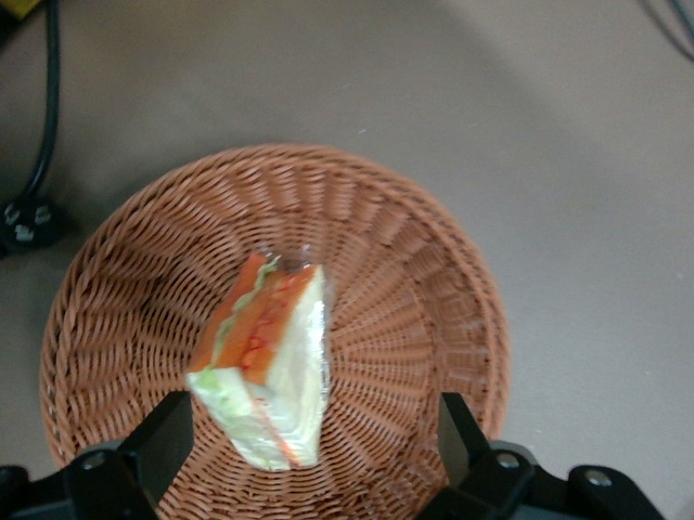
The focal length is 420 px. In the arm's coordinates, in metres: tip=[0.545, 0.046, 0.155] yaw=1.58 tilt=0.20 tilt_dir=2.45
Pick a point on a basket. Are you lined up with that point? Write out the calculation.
Basket: pixel (418, 327)
Going straight down, the gripper lands at: (310, 357)
Gap right in the image ≈ 0.083 m
Gap up in the image ≈ 0.003 m
Image right, in the arm's axes = (cos(yaw), sin(yaw)) = (cos(1.58), sin(1.58)) = (-0.009, 1.000)
Image up, in the arm's axes = (-sin(yaw), cos(yaw)) = (-1.000, -0.009)
Move = gap right × image right + gap up × image up = 0.083 × (-0.009, 1.000) + 0.003 × (-1.000, -0.009) = (-0.004, 0.083) m
New position = tip + move = (0.545, 0.046) + (-0.004, 0.083) = (0.541, 0.129) m
Length of the move = √((-0.004)² + 0.083²) = 0.083 m
Lined up (within 0.02 m)? 0.083 ≥ 0.02, so no
